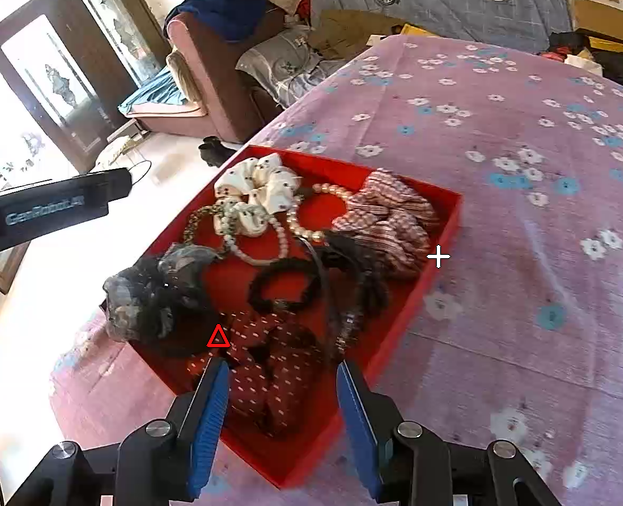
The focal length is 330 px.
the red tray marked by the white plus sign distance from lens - 0.215 m
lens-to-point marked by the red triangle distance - 0.211 m
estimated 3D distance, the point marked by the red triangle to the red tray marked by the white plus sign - 0.162 m
